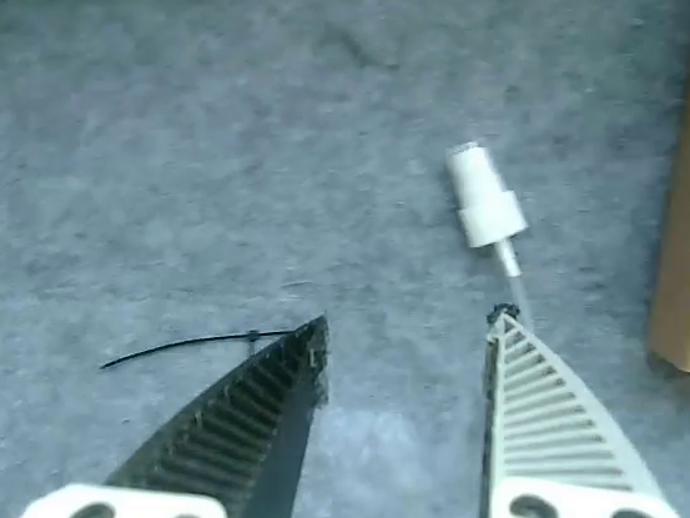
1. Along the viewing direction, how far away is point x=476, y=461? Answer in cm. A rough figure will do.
25 centimeters
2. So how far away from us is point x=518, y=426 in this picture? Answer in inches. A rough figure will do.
4 inches
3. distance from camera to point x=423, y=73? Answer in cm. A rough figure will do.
24 centimeters
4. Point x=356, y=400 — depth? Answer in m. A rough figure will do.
0.26 meters
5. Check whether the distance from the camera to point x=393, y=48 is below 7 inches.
No
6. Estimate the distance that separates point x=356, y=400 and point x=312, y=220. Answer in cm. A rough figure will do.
8 centimeters
